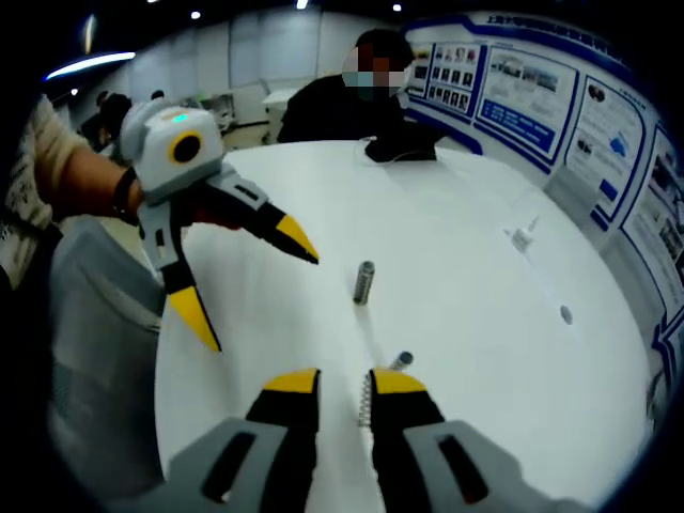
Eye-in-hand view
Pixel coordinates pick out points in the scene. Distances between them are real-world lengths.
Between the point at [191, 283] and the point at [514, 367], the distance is 330 millimetres.
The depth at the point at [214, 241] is 290 millimetres.
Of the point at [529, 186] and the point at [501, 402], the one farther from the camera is the point at [529, 186].
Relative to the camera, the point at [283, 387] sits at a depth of 88 millimetres.
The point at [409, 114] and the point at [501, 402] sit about 4050 millimetres from each other.
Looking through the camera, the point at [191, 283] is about 126 millimetres away.
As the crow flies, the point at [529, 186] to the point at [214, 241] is 1035 millimetres.
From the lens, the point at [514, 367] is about 191 millimetres away.
